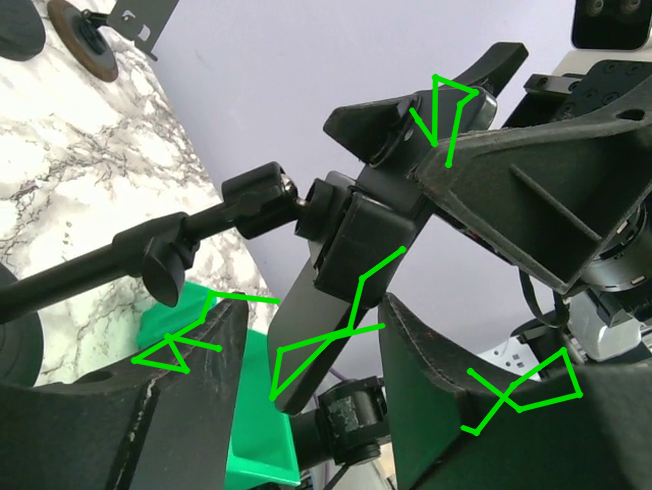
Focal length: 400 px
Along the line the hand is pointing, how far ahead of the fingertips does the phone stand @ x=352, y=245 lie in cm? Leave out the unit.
0.6

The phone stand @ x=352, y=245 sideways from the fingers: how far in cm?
right by 1.4

